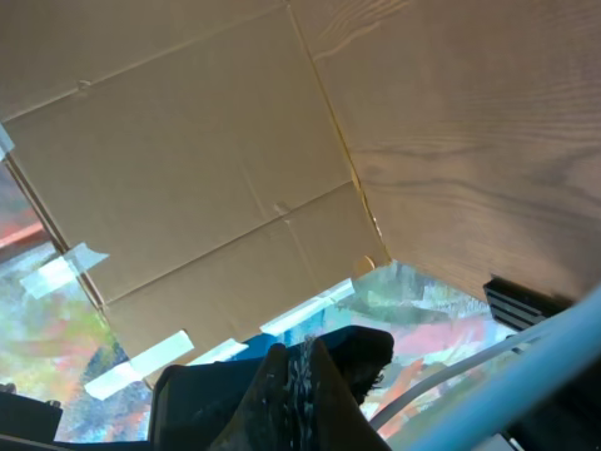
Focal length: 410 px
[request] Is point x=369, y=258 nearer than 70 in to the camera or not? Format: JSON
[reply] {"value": true}
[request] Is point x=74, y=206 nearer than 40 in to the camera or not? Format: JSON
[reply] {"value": true}
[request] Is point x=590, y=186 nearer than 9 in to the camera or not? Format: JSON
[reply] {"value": false}
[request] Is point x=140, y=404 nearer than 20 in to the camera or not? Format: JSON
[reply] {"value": false}
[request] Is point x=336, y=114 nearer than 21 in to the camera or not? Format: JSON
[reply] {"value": false}
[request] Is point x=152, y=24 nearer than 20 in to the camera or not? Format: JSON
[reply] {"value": false}
